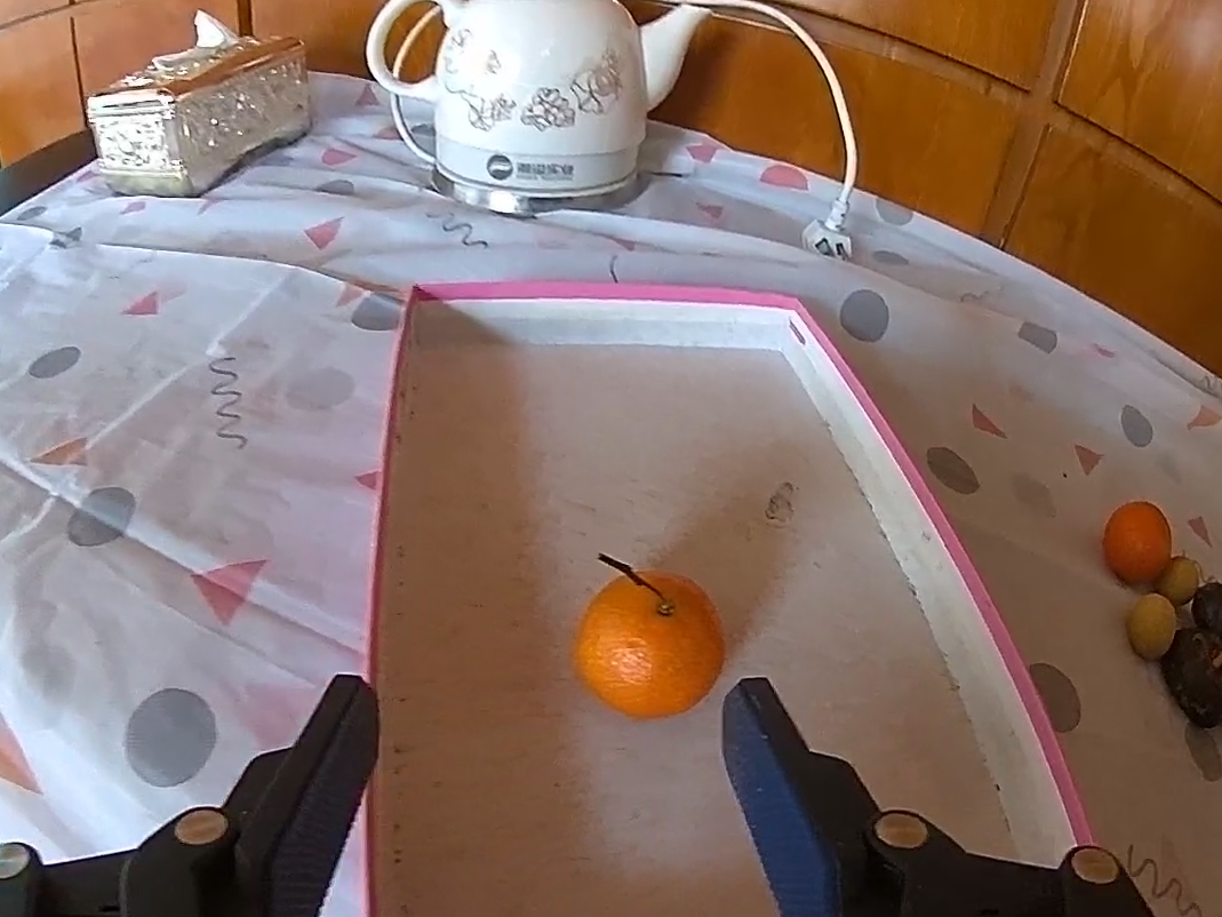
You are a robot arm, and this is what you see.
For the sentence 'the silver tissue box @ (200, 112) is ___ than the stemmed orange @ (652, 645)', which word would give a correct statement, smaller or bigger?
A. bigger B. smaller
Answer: A
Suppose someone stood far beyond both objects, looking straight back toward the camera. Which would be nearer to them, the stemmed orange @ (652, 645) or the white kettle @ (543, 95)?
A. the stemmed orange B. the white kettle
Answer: B
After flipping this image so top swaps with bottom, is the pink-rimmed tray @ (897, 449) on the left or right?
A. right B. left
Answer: A
